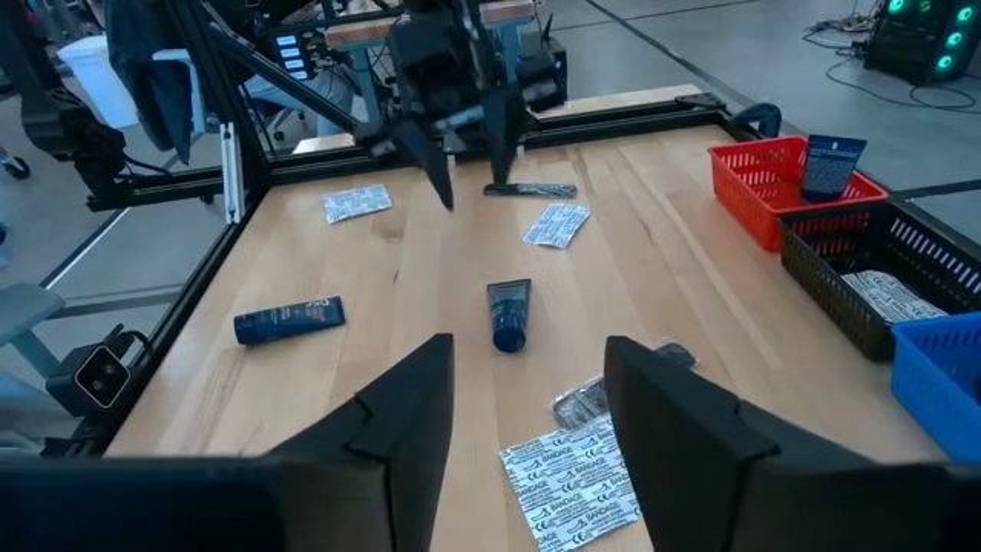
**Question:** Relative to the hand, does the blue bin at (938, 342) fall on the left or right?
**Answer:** Right

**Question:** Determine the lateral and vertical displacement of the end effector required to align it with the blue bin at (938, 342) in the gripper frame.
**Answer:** 0.304 m to the right, then 0.112 m down

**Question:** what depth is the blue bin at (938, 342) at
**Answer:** About 0.345 m

